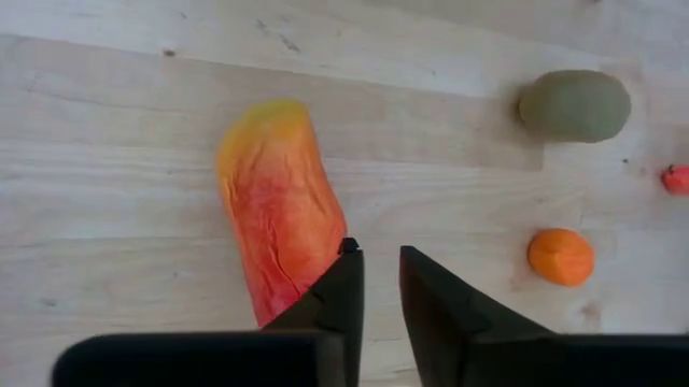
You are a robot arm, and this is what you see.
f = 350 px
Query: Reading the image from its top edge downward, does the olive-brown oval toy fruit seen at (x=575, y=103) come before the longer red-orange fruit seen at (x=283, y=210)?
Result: yes
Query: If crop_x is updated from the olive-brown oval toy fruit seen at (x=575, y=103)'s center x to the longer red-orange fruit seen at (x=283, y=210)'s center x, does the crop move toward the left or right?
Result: left
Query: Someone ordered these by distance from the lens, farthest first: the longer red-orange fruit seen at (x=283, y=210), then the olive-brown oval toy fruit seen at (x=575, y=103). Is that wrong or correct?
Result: wrong
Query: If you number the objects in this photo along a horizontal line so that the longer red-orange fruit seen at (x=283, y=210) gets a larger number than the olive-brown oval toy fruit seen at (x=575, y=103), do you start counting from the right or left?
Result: right
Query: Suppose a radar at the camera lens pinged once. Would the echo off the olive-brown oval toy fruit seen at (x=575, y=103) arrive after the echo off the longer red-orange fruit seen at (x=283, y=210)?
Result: yes
